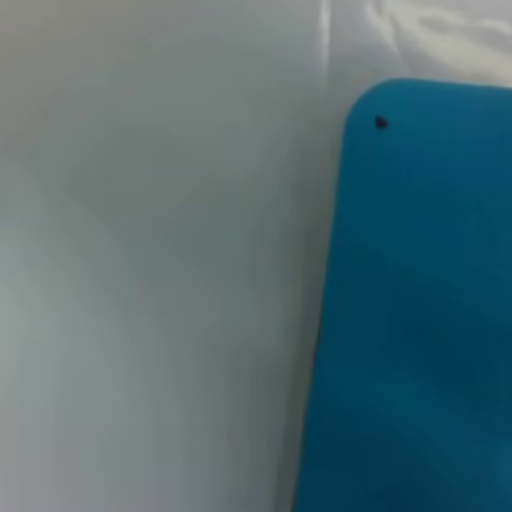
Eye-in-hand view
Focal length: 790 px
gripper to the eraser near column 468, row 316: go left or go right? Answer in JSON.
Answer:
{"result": "right"}
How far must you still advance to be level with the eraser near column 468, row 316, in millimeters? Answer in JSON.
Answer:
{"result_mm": 22}
